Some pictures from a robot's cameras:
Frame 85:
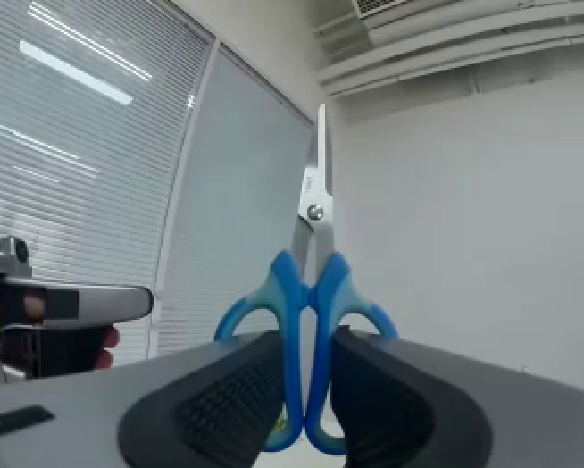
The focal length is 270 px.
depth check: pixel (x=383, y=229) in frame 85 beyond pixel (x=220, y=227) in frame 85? yes
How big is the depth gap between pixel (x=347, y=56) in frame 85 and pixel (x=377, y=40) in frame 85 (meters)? 0.46 m
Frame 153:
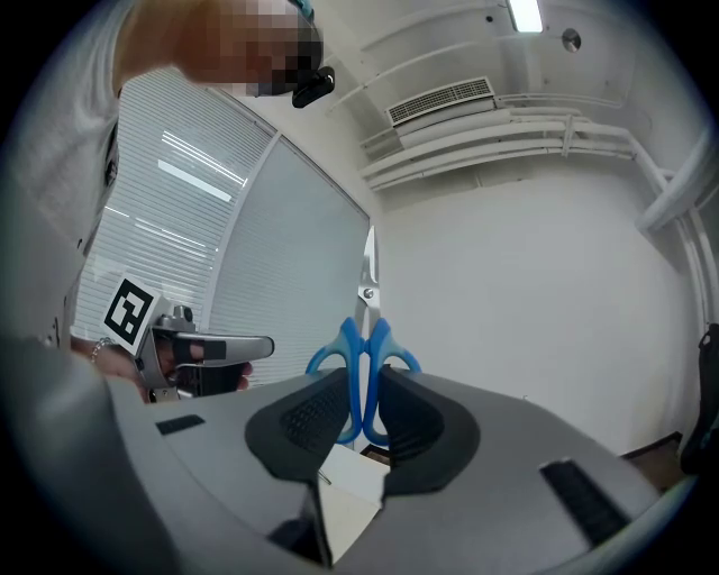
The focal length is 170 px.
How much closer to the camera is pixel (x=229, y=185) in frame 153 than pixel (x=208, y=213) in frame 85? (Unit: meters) 0.49 m
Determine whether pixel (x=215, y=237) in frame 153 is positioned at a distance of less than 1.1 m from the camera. yes
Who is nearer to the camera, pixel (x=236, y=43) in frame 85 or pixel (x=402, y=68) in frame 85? pixel (x=236, y=43) in frame 85
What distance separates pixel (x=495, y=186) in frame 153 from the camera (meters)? 1.25 m
